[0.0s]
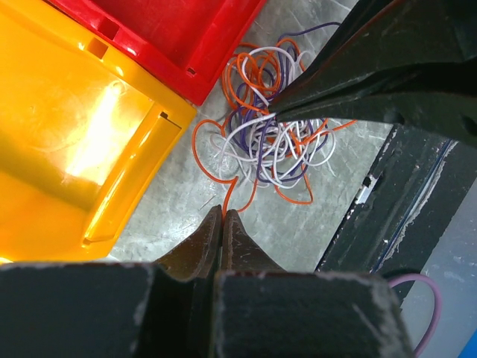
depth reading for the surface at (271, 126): 224 millimeters
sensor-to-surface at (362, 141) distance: 260 millimeters
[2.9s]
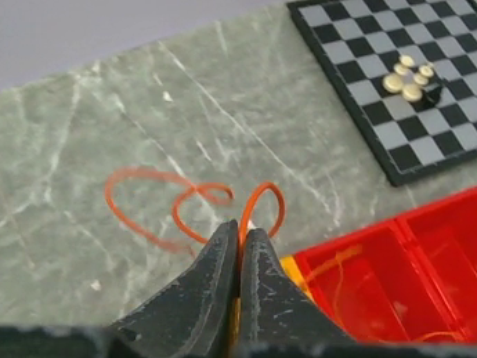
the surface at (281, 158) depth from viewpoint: 669 millimeters
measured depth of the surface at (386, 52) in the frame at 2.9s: 754 millimeters
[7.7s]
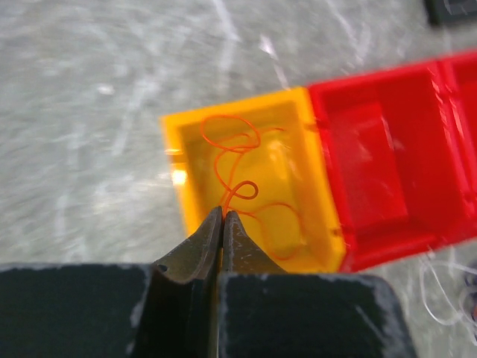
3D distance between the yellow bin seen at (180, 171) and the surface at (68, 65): 186 millimeters
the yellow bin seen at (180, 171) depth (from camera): 229 millimeters
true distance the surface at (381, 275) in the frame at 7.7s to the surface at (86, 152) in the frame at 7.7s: 342 millimeters
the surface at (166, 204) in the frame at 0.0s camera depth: 233 millimeters
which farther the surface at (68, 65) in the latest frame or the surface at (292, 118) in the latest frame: The surface at (68, 65) in the latest frame
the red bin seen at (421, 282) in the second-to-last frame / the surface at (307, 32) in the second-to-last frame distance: 388 millimeters
